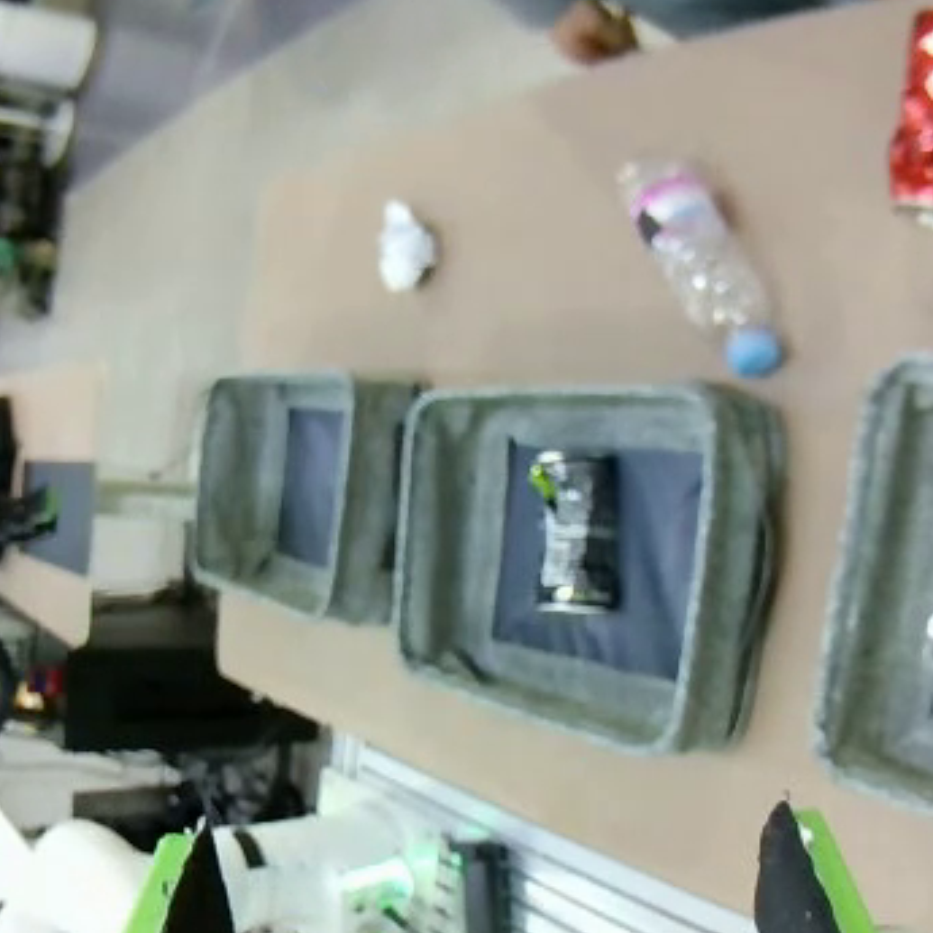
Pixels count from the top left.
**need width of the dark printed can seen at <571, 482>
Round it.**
It measures about 5 centimeters.

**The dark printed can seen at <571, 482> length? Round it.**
11 centimeters.

